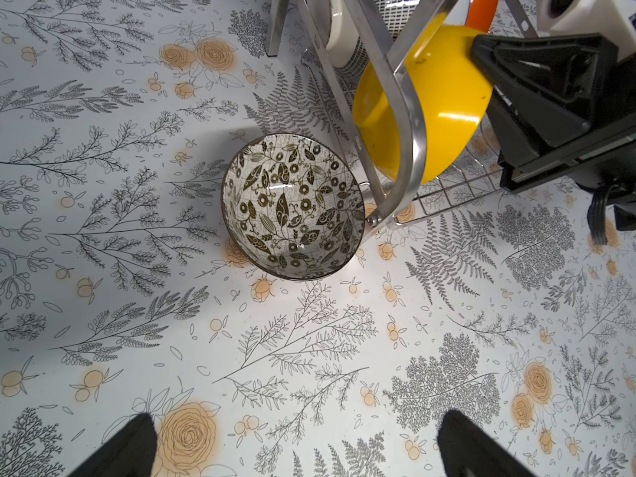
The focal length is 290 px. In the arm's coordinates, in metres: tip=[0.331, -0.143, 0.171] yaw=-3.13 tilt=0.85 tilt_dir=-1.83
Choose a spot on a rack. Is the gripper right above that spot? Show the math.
Rack: pixel (459, 187)
Where the gripper would land: (238, 392)
Gap right in the picture ≈ 0.265 m
Gap up in the picture ≈ 0.220 m
Picture right, in the arm's axes = (cos(yaw), sin(yaw)) = (cos(-3.13), sin(-3.13)) = (-1.000, -0.012)
Picture up, in the arm's axes = (-sin(yaw), cos(yaw)) = (0.012, -1.000)
Move = gap right · picture right + gap up · picture up = 0.265 · (-1.000, -0.012) + 0.220 · (0.012, -1.000) = (-0.262, -0.223) m
New position = tip + move = (0.331, -0.143) + (-0.262, -0.223) = (0.069, -0.366) m
Distance to move = √((-0.262)² + (-0.223)²) = 0.344 m
Lined up (within 0.02 m)? 0.344 ≥ 0.02, so no
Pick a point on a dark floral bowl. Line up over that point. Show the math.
Dark floral bowl: pixel (291, 198)
Where the gripper would land: (238, 392)
Gap right in the picture ≈ 0.039 m
Gap up in the picture ≈ 0.160 m
Picture right, in the arm's axes = (cos(yaw), sin(yaw)) = (cos(-3.13), sin(-3.13)) = (-1.000, -0.012)
Picture up, in the arm's axes = (-sin(yaw), cos(yaw)) = (0.012, -1.000)
Move = gap right · picture right + gap up · picture up = 0.039 · (-1.000, -0.012) + 0.160 · (0.012, -1.000) = (-0.037, -0.160) m
New position = tip + move = (0.331, -0.143) + (-0.037, -0.160) = (0.294, -0.303) m
Distance to move = √((-0.037)² + (-0.160)²) = 0.164 m
Lined up to begin with (within 0.02 m)? 0.164 ≥ 0.02, so no
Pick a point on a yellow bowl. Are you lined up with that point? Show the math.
Yellow bowl: pixel (453, 87)
Where the gripper would land: (238, 392)
Gap right in the picture ≈ 0.104 m
Gap up in the picture ≈ 0.170 m
Picture right, in the arm's axes = (cos(yaw), sin(yaw)) = (cos(-3.13), sin(-3.13)) = (-1.000, -0.012)
Picture up, in the arm's axes = (-sin(yaw), cos(yaw)) = (0.012, -1.000)
Move = gap right · picture right + gap up · picture up = 0.104 · (-1.000, -0.012) + 0.170 · (0.012, -1.000) = (-0.102, -0.171) m
New position = tip + move = (0.331, -0.143) + (-0.102, -0.171) = (0.229, -0.314) m
Distance to move = √((-0.102)² + (-0.171)²) = 0.199 m
Lined up (within 0.02 m)? 0.199 ≥ 0.02, so no
